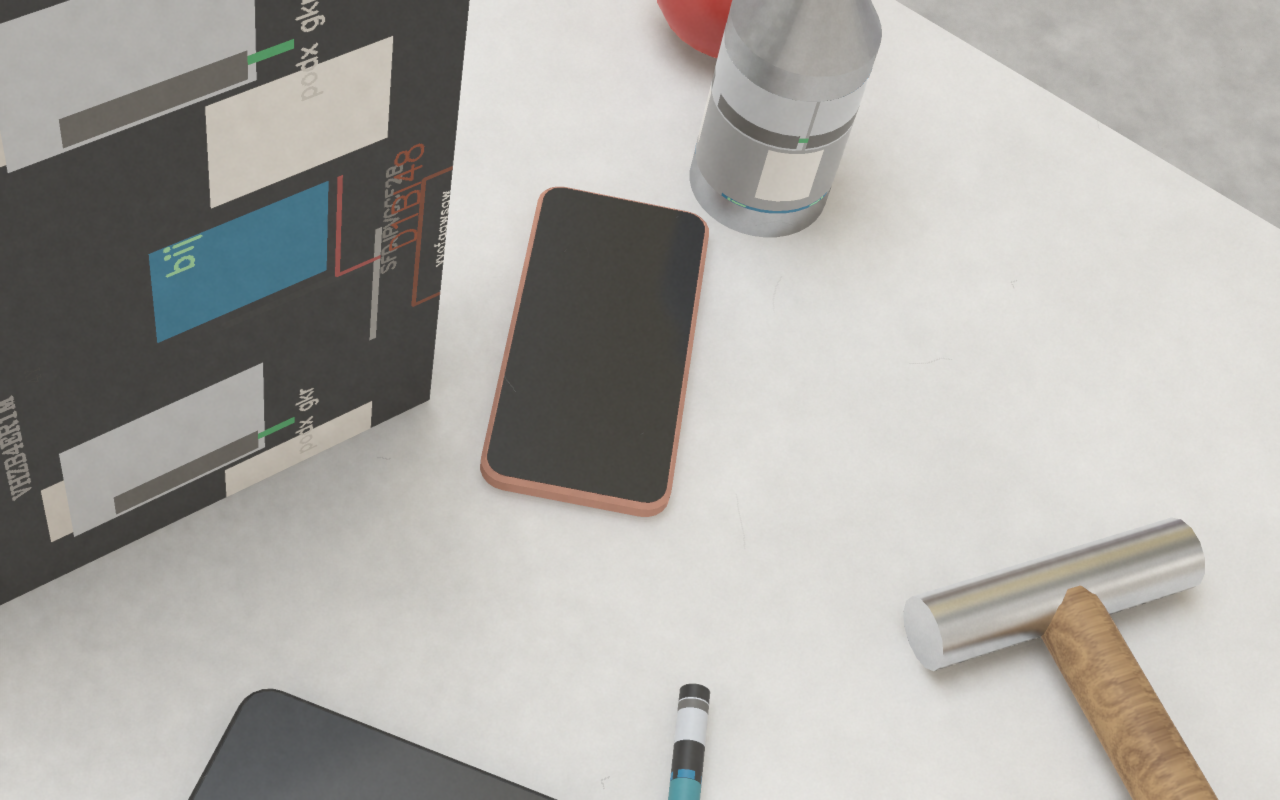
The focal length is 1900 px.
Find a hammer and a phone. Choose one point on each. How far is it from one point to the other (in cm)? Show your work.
Hammer: at (1081, 640), depth ≈ 65.8 cm
Phone: at (598, 354), depth ≈ 71.7 cm
Offset in the image plane ≈ 19.6 cm
Depth offset = 71.7 - 65.8 = 5.9 cm
Straight-line distance = √(offset in the image plane² + depth offset²) = √(19.6² + 5.9²) = 20.5 cm
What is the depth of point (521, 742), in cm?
63.0
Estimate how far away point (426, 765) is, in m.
0.612
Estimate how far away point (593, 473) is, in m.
0.686
